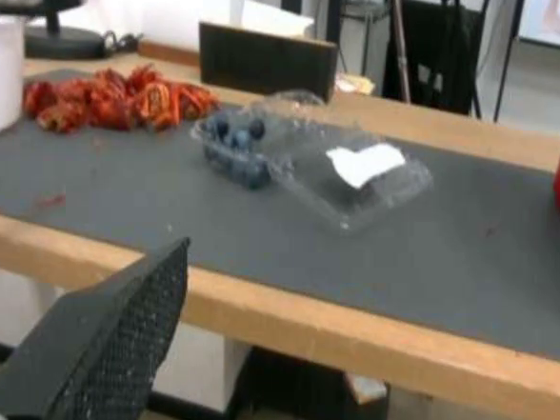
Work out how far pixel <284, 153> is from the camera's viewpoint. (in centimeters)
53.7

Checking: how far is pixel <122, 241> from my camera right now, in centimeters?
37.9

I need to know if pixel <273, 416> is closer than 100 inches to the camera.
Yep.

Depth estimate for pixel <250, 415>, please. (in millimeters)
1358

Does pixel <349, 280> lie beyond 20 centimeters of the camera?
Yep.

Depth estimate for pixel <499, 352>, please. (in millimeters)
288

